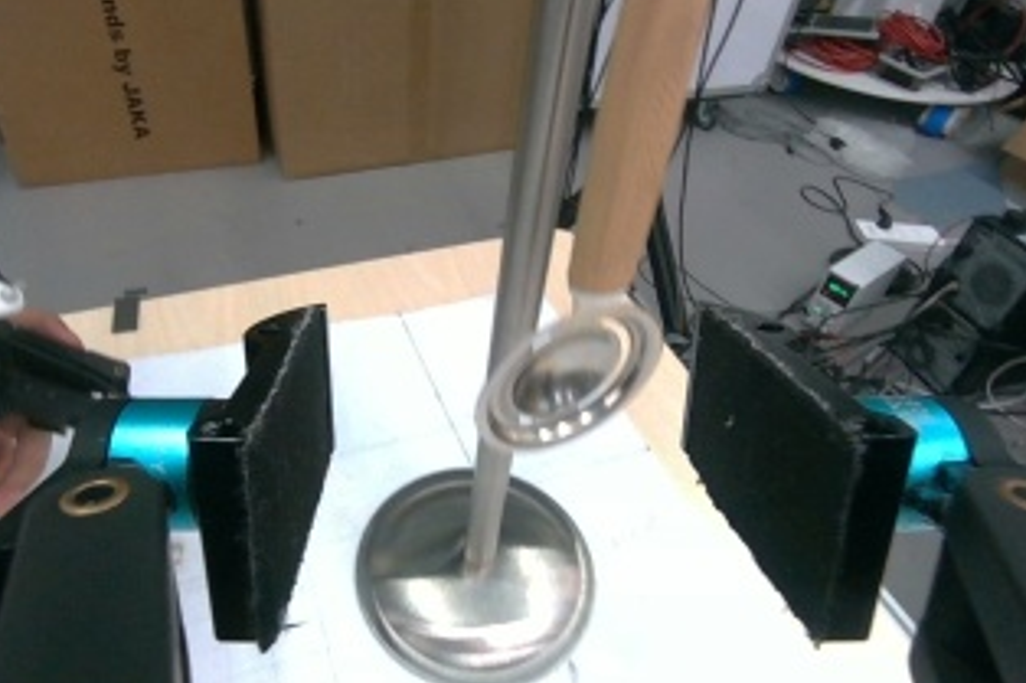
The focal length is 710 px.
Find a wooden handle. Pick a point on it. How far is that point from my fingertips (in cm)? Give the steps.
Where the fingertips would meet: at (493, 374), depth ≈ 11.2 cm
Wooden handle: at (661, 96), depth ≈ 17.2 cm
Forward = object depth − fingertip depth = 17.2 − 11.2 = 6.0 cm
Right of the fingertips ≈ 4.6 cm
Down from the fingertips ≈ -6.4 cm
Total distance = √(forward² + right² + down²) = √(6.0² + 4.6² + (-6.4)²) = 9.9 cm
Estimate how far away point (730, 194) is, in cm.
205.5
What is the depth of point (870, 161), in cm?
223.7
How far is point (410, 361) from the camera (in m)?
0.57
